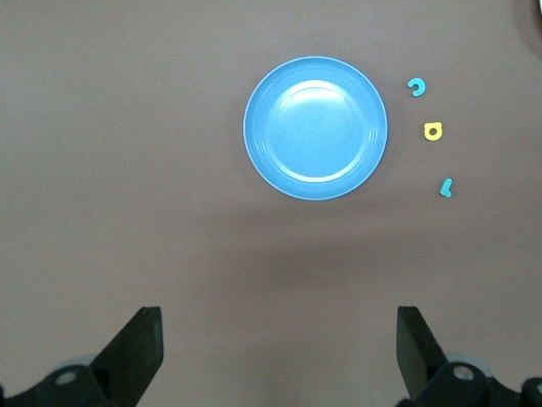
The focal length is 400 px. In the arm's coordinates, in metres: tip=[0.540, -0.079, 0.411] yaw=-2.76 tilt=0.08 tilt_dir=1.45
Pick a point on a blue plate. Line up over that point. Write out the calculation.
Blue plate: pixel (315, 119)
Where the gripper would land: (310, 162)
Offset right in the picture ≈ 0.008 m
Offset up in the picture ≈ 0.060 m
Picture right, in the arm's axes = (cos(yaw), sin(yaw)) = (cos(-2.76), sin(-2.76)) = (-0.928, -0.372)
Picture up, in the arm's axes = (-sin(yaw), cos(yaw)) = (0.372, -0.928)
Move = offset right × picture right + offset up × picture up = 0.008 × (-0.928, -0.372) + 0.060 × (0.372, -0.928) = (0.015, -0.059) m
Goal = tip + move = (0.540, -0.079) + (0.015, -0.059) = (0.555, -0.138) m
Length of the move = √(0.015² + (-0.059)²) = 0.061 m
Already lined up (within 0.02 m)? 0.061 ≥ 0.02, so no
